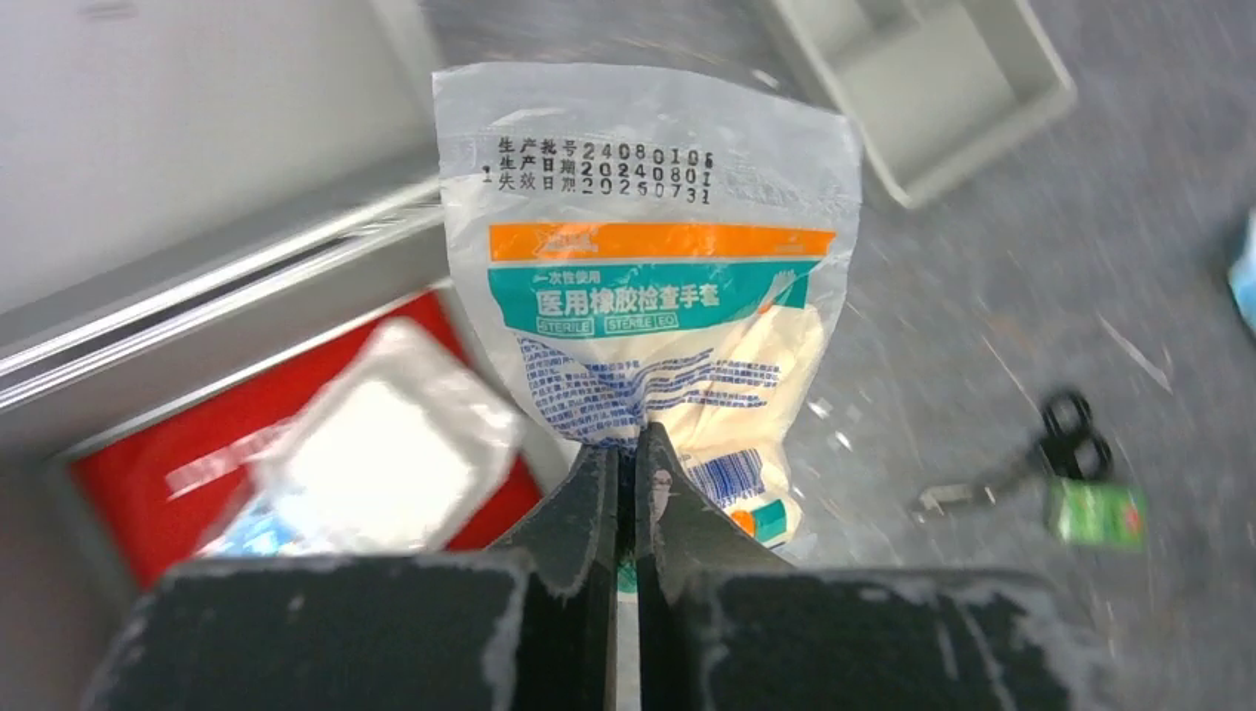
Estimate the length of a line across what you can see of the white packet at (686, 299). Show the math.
True size ≈ 8.4 cm
Edges: (449, 250), (831, 329)
Size in pixels = √((831 − 449)² + (329 − 250)²) = 390 px
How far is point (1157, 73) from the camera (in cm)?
43.7
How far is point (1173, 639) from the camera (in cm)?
42.6
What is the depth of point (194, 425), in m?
0.311
